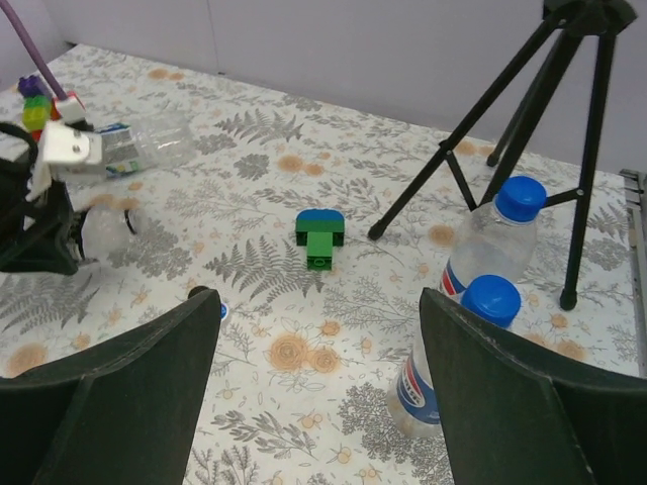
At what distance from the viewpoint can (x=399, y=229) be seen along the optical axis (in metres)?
0.555

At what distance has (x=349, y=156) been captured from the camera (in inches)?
25.52

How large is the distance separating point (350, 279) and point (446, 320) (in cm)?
39.0

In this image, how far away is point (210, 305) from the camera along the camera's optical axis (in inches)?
5.36

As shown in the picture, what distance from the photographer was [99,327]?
1.514 feet

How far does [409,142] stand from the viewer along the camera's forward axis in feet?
2.204

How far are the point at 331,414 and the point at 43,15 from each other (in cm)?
100.0

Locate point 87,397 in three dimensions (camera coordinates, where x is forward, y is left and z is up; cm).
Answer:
(6.6, 4.0, -2.5)

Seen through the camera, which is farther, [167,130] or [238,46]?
[238,46]

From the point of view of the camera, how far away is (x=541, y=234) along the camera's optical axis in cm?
55.3

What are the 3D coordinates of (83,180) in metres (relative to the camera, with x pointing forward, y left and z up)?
(0.608, 0.372, 0.103)

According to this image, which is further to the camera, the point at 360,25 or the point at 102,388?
the point at 360,25

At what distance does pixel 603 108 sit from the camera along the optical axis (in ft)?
1.133

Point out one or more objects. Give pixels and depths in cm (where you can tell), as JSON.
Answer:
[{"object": "tripod", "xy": [526, 102]}, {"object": "green studded block", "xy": [321, 237], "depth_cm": 50.4}]

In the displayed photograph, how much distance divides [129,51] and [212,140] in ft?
1.226

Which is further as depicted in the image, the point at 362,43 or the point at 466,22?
the point at 362,43

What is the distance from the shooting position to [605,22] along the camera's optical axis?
304 millimetres

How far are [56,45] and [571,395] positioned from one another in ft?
3.755
